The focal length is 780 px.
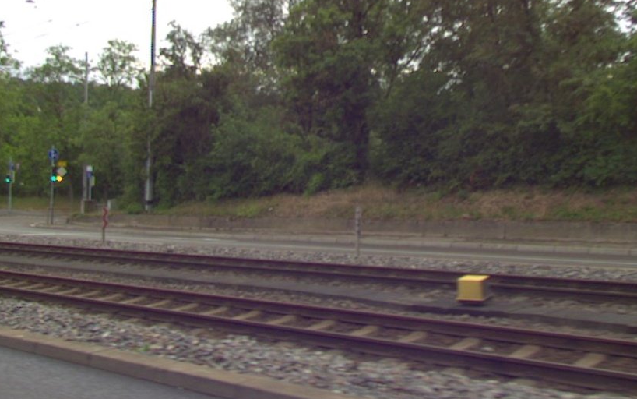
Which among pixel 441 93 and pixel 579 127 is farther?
pixel 441 93

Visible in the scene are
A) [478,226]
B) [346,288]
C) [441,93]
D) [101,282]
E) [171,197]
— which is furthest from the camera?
[171,197]

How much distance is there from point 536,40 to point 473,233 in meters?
6.52

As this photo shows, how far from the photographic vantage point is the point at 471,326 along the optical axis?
9.25 meters

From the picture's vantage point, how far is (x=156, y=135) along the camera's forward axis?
124ft

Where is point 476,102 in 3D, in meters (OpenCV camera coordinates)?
(5.67, -3.42, 28.21)

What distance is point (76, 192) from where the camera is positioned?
218ft

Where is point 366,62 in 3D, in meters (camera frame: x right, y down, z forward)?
(1.79, -5.06, 29.59)

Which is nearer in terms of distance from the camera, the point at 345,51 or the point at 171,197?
the point at 345,51

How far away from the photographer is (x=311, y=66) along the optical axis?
30.4m

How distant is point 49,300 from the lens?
11.4 meters

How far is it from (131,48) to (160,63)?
32.8 meters

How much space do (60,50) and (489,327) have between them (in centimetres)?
6188

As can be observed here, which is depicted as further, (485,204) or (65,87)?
(65,87)

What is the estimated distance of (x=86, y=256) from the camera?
68.3ft

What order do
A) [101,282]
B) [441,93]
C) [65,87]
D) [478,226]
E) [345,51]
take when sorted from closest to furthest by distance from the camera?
1. [101,282]
2. [478,226]
3. [441,93]
4. [345,51]
5. [65,87]

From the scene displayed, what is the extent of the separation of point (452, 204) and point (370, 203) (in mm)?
3749

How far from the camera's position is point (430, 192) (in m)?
27.8

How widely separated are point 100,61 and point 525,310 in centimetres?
6252

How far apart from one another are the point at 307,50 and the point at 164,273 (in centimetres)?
1654

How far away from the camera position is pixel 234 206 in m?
35.0

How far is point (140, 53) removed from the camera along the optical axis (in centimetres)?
6863

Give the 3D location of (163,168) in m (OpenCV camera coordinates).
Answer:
(-8.07, -1.54, 39.92)
